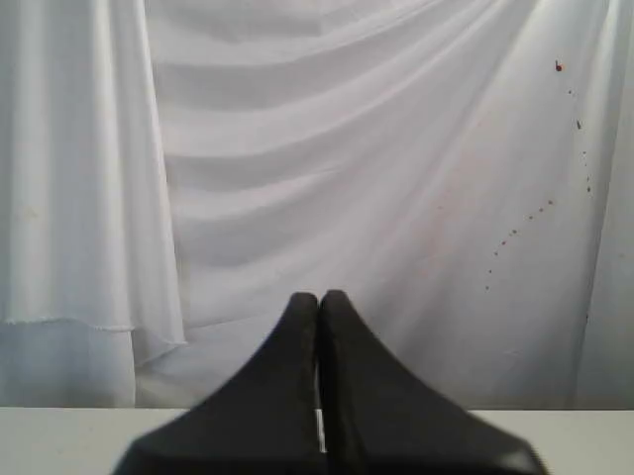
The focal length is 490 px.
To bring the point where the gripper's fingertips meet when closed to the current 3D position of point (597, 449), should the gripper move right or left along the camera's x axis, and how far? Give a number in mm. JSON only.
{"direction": "right", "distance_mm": 336}

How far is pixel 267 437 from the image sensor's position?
5.7 centimetres

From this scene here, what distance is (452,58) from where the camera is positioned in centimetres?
82.1

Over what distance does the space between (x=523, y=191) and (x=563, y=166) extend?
0.080 m

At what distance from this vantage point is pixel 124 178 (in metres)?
0.785

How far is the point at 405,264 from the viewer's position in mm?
880

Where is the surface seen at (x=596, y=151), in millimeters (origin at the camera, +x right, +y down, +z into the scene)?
(495, -112, 865)

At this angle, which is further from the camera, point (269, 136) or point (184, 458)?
point (269, 136)

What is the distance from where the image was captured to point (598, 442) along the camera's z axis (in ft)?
1.974

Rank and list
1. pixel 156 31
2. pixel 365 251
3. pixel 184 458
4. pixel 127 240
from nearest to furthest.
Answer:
pixel 184 458 < pixel 156 31 < pixel 127 240 < pixel 365 251

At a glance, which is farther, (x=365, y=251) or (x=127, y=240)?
(x=365, y=251)

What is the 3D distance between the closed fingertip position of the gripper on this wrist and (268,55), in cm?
71.0

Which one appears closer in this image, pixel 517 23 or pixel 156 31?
pixel 156 31

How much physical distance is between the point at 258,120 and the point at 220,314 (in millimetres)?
349

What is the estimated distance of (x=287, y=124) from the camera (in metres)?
0.808

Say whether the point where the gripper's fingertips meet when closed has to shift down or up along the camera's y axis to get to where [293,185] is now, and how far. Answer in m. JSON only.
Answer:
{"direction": "up", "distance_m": 0.084}

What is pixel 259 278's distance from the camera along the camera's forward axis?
2.844 ft

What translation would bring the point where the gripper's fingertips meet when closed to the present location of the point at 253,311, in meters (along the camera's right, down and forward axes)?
(-0.113, 0.140, 0.754)

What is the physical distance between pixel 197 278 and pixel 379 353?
80.7cm

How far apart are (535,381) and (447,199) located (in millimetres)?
383

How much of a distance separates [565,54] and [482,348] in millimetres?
535

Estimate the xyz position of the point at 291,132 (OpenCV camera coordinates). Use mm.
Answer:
(-39, -139, 810)

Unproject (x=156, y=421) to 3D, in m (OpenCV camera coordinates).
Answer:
(-0.208, 0.269, 0.642)

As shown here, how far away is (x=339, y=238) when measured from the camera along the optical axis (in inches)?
34.07

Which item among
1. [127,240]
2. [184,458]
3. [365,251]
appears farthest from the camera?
[365,251]

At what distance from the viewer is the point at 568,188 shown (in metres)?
0.878

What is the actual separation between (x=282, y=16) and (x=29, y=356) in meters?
0.692
